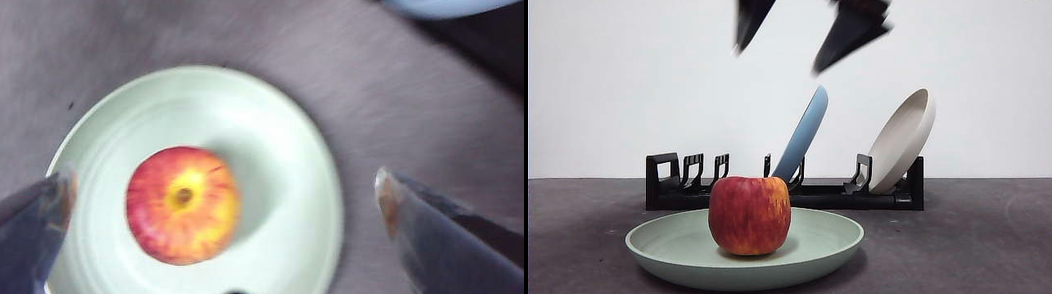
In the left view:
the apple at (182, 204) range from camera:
24.4 cm
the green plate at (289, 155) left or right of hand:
right
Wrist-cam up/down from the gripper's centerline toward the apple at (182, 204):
down
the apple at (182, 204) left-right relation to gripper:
left
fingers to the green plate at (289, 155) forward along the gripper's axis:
15.7 cm
